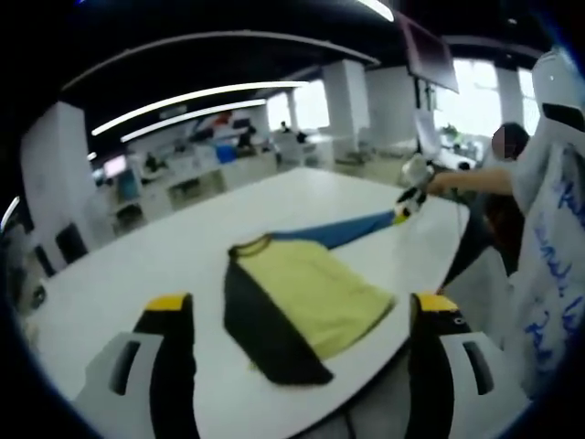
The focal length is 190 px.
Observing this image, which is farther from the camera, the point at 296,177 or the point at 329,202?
the point at 296,177

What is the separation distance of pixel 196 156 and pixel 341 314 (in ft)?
8.225

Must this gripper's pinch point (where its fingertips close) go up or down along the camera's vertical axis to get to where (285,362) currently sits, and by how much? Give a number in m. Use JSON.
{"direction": "down", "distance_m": 0.186}

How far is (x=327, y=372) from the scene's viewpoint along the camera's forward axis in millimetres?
232

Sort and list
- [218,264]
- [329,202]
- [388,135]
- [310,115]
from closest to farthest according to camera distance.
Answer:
[218,264] → [329,202] → [388,135] → [310,115]

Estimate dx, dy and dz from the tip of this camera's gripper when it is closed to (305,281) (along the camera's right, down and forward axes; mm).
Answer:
(17, 106, 311)

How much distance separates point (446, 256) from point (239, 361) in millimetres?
547

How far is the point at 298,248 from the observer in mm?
555

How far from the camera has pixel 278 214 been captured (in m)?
0.787

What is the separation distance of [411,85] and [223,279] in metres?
5.214

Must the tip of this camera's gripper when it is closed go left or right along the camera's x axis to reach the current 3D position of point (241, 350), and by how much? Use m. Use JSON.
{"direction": "left", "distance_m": 0.105}

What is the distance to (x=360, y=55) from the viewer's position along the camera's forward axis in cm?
315.2

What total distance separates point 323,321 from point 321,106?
5404 millimetres

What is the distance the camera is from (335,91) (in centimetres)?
395.0

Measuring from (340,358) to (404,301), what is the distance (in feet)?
0.582

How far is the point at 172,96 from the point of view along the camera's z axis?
3.491 metres

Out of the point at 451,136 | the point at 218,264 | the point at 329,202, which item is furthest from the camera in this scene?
the point at 451,136

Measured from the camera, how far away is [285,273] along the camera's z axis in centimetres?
46.9

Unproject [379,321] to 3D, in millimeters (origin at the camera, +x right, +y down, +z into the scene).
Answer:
(152, 204, 307)

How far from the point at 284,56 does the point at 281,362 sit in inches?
193.70

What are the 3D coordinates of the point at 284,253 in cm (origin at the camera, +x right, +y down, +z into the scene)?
(-4.2, 11.3, 54.3)

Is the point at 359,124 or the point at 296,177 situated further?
the point at 359,124

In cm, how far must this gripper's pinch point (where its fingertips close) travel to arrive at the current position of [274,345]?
23.6

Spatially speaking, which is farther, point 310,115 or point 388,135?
point 310,115

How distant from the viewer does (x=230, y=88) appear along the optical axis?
166.44 inches

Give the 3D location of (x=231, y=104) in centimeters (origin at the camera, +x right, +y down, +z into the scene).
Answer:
(-223.6, -358.5, 541.1)

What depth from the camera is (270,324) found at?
0.319m
